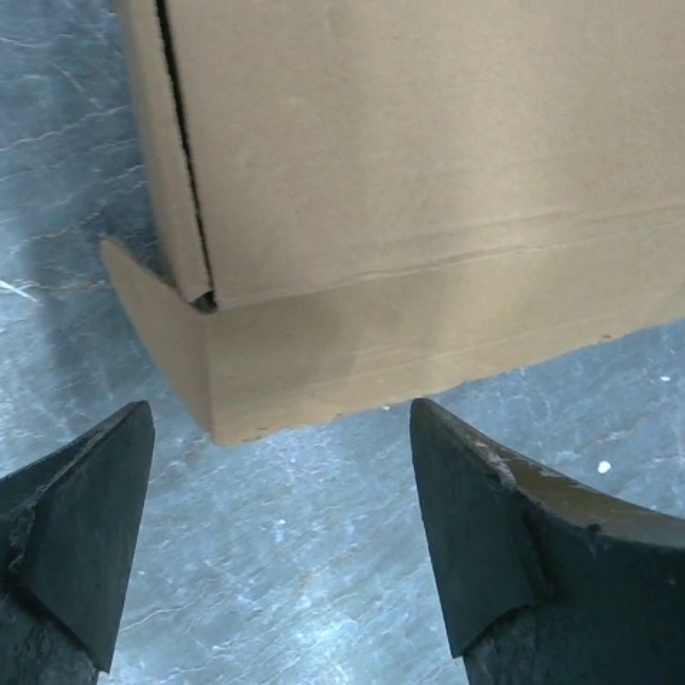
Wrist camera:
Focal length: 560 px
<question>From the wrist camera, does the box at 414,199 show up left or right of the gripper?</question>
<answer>Right</answer>
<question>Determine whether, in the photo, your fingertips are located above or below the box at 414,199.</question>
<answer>Below</answer>
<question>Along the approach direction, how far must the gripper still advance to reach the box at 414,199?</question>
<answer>39 mm</answer>
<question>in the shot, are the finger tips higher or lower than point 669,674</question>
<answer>Higher</answer>
